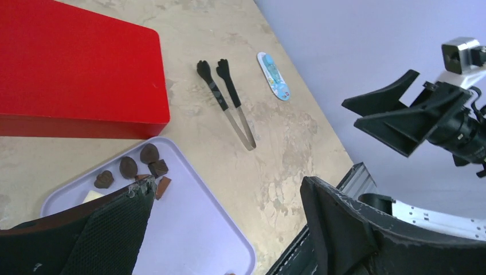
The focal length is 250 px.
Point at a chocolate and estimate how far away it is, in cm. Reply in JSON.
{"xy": [149, 154], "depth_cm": 41.3}
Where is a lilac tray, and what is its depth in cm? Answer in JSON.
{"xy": [196, 243], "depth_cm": 42.0}
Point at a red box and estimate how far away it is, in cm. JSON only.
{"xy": [83, 80], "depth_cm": 34.8}
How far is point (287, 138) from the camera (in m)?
0.684
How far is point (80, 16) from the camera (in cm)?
38.5
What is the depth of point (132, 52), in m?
0.415
